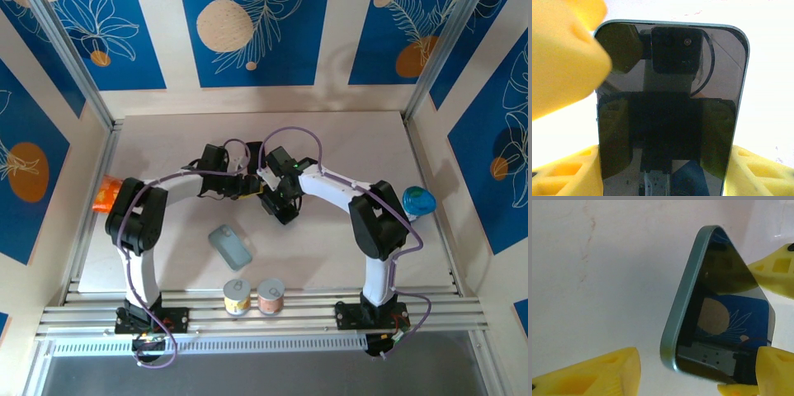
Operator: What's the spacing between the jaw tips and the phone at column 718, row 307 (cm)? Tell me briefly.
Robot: Around 4.3 centimetres, I'd say.
